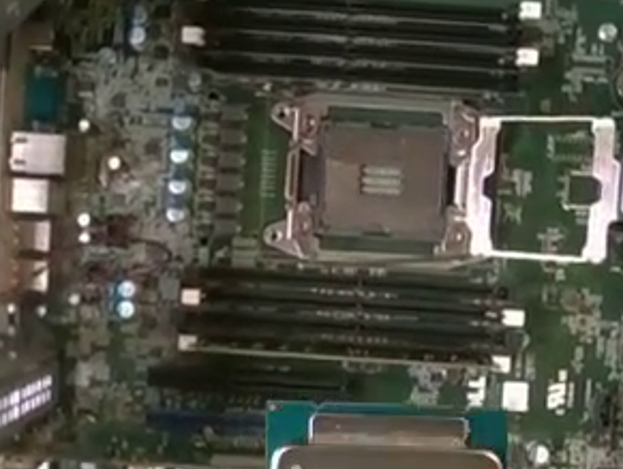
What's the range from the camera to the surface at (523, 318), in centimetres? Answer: About 36.9cm.
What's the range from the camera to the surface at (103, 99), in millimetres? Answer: I'd estimate 391mm.
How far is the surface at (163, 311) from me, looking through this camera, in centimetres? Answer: Looks like 38.8cm.
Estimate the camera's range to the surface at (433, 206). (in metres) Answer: I'd say 0.384m.
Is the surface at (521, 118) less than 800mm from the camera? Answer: yep
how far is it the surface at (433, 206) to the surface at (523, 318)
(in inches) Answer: Roughly 2.5in in a straight line.
